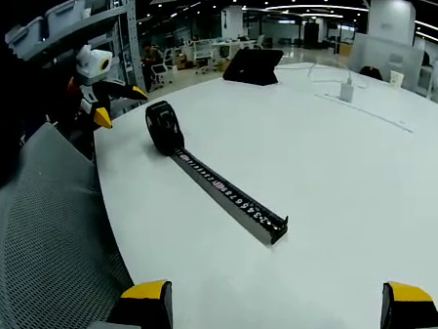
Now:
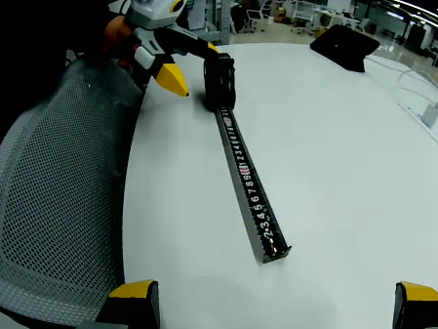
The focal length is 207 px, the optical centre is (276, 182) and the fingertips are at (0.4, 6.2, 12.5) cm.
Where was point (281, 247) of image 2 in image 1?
[279, 223]
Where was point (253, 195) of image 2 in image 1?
[236, 199]
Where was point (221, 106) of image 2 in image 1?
[174, 148]
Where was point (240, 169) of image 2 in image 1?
[215, 186]
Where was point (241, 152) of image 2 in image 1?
[209, 174]
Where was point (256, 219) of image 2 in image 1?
[248, 213]
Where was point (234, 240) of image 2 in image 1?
[233, 237]
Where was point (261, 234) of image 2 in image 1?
[259, 222]
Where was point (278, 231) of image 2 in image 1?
[271, 214]
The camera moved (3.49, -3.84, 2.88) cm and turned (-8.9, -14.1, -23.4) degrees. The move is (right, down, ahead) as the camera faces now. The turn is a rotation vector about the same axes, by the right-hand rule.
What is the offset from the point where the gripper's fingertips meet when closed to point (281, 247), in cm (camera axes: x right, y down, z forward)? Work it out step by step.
In image 1: (279, 223)
Lens distortion: small
Corrected for the turn = (279, 223) rotated by (8.9, 14.1, 23.4) degrees = (319, 200)
Parallax in y = 200 − 247 = -47 px
Pixels from centre = 200 − 182 = 18 px
Depth = (focal length × move down − pixels from centre × move ahead) / parallax = (207 × (-3.84) − 18 × 2.88) / (-47) = (-794.88 − 51.84) / (-47) = -846.72 / (-47) = 18.0 cm
Right of the camera ≈ 0.4 cm
Down from the camera ≈ 5.9 cm
Offset = (right, down, depth) − fingertips = (0.4, 5.9, 18.0) − (0.4, 6.2, 12.5) = (0.0, -0.3, 5.5) cm
Between the fingers? no
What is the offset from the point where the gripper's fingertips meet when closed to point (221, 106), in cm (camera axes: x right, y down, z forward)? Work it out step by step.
In image 1: (174, 148)
Lens distortion: too large to triangulate
Depth by eye ≈ 29.3 cm
Right of the camera ≈ -8.4 cm
Down from the camera ≈ -11.5 cm
Offset = (right, down, depth) − fingertips = (-8.4, -11.5, 29.3) − (0.4, 6.2, 12.5) = (-8.8, -17.7, 16.8) cm
Between the fingers? no
